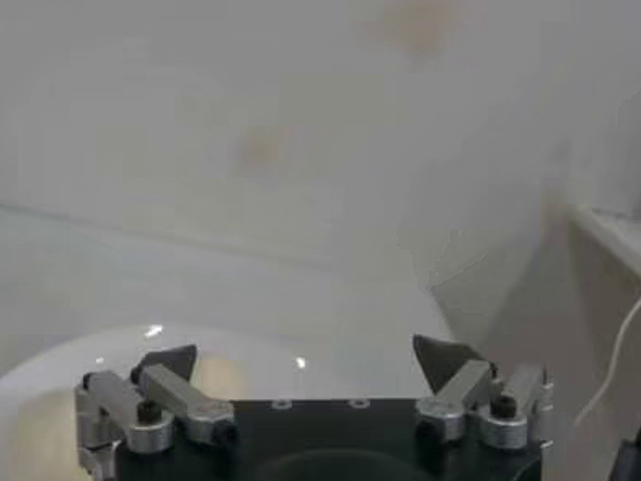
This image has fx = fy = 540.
**Question:** camera to the baozi at (49, 449) distance pls
(Unit: centimetres) Digits only.
**Answer:** 36.3

**Question:** Tell me the distance from the camera to the spot at pixel (313, 304). (Unit: centimetres) Digits only.
**Answer:** 63.6

**Question:** What's the depth of the spot at pixel (214, 235) in this frame (centimetres)? Digits only.
**Answer:** 67.7

**Question:** Who's closer to the camera, the spot at pixel (346, 385) or the spot at pixel (194, 74)?
**Answer:** spot at pixel (346, 385)

**Question:** Tell me how far into the scene the spot at pixel (216, 383) sits, measured from the camera. (Unit: centimetres) Digits only.
**Answer:** 45.4

**Question:** Would you say the spot at pixel (327, 38) lies more than 30 cm from where the camera is? Return a boolean.
**Answer:** True

**Question:** what depth is the spot at pixel (618, 158) at
(Unit: centimetres) Digits only.
**Answer:** 67.4

**Question:** Using depth, how far is the baozi at (49, 449) from the spot at pixel (313, 304) (centimetres)? Digits only.
**Answer:** 33.5

